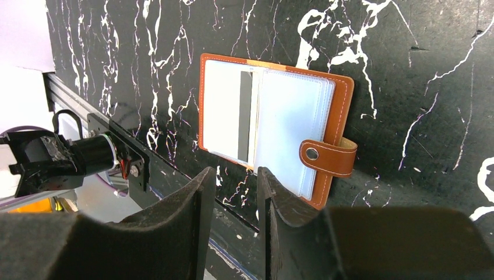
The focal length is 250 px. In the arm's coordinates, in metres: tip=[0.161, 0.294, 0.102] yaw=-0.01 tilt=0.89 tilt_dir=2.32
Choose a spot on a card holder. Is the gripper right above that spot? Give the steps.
Card holder: at (273, 106)
Spot straight below the gripper: (294, 145)
Offset right in the image ≈ -0.021 m
Offset up in the image ≈ 0.029 m
Image right, in the arm's axes = (cos(yaw), sin(yaw)) = (cos(-0.01), sin(-0.01)) = (1.000, -0.010)
Image up, in the arm's axes = (-sin(yaw), cos(yaw)) = (0.010, 1.000)
Move = offset right * image right + offset up * image up = -0.021 * (1.000, -0.010) + 0.029 * (0.010, 1.000) = (-0.021, 0.029) m
Target = tip + move = (0.161, 0.294) + (-0.021, 0.029) = (0.140, 0.323) m
Distance to move = sqrt((-0.021)^2 + 0.029^2) = 0.036 m
Lined up (within 0.02 m)? 0.036 >= 0.02, so no
